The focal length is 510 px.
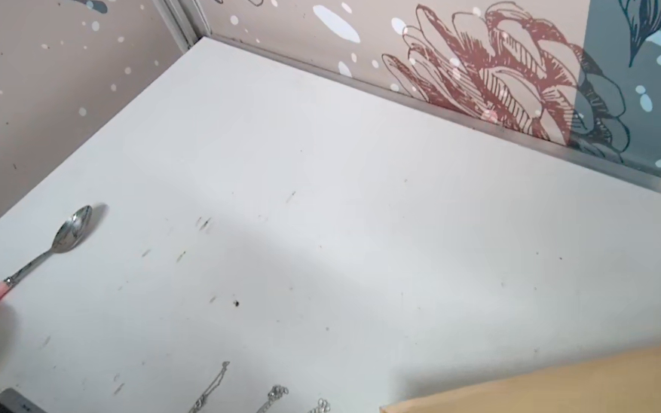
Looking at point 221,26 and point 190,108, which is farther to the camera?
point 221,26

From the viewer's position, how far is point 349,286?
43.6 cm

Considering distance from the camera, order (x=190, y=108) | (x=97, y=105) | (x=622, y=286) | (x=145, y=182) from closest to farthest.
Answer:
(x=622, y=286), (x=145, y=182), (x=190, y=108), (x=97, y=105)

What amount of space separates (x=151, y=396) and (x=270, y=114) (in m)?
0.301

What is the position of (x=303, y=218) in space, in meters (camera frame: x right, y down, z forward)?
(-0.023, 0.010, 0.492)

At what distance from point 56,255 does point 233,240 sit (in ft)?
0.628

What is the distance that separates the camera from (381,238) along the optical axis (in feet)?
1.495

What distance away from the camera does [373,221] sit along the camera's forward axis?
468 millimetres

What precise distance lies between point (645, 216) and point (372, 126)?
27.2 centimetres

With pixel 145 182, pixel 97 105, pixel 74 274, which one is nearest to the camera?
pixel 74 274

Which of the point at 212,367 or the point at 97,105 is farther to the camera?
the point at 97,105

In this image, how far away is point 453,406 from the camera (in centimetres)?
34.7

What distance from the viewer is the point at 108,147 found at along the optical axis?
0.632m

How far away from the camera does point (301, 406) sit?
39.0 cm

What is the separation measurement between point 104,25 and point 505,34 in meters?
0.516

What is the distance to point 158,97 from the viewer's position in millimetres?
668

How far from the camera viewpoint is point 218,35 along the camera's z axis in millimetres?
754

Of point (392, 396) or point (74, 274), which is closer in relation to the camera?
point (392, 396)

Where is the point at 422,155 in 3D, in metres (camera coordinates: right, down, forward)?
(0.094, -0.048, 0.498)

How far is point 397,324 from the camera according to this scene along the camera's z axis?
0.405 meters

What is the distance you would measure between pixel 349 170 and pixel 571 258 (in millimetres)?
223

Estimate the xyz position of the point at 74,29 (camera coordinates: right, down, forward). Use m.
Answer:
(-0.313, -0.207, 0.662)

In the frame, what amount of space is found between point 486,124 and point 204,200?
0.304m
